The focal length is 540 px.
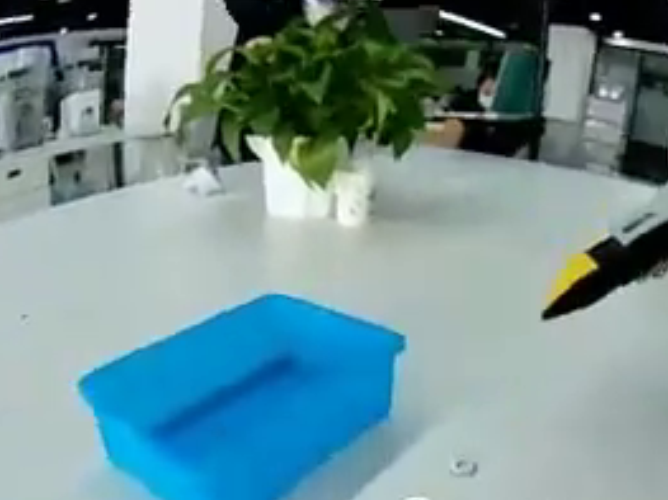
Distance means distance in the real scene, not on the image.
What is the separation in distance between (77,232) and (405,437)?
0.730 meters

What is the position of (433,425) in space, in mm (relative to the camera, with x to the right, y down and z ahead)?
(60, 107, 313)

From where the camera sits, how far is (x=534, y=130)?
6.074 feet

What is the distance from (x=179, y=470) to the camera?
0.208 m

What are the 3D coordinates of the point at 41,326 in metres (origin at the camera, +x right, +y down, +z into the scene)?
(-0.294, 0.055, 0.476)

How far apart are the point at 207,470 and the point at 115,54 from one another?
6.025 metres

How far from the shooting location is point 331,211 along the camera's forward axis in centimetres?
82.6

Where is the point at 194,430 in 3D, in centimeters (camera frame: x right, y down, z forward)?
(-8.9, 10.4, 30.8)

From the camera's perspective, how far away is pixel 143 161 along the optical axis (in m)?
3.357

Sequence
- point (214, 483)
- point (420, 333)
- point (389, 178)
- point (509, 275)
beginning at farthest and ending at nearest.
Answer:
point (389, 178)
point (509, 275)
point (420, 333)
point (214, 483)

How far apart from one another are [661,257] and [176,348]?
0.993 feet

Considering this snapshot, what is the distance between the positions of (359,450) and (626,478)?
15.7cm

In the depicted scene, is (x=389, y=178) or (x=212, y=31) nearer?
(x=389, y=178)

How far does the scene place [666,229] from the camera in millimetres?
277

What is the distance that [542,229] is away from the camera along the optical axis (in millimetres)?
814

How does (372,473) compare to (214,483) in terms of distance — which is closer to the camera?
(214,483)

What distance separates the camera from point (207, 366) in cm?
33.9

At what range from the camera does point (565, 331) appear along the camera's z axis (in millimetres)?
441

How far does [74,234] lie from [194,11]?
2542 mm

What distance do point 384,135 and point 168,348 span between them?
534mm

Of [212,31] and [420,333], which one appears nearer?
[420,333]

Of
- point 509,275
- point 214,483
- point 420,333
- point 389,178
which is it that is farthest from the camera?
point 389,178

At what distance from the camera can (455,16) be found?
4.795 meters
